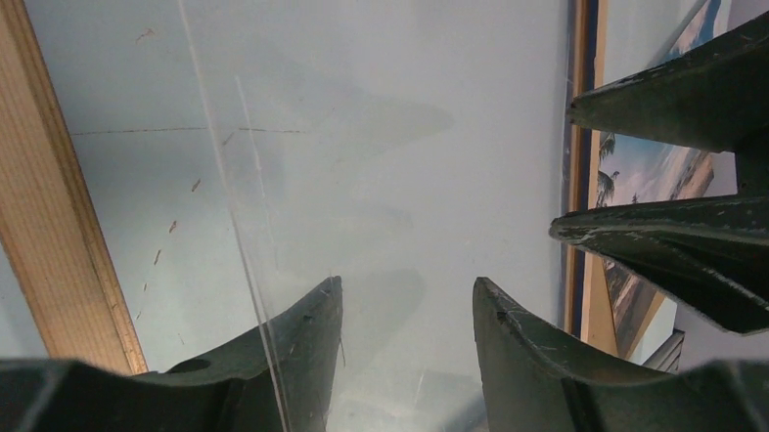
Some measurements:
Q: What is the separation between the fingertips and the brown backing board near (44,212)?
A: 10.8 cm
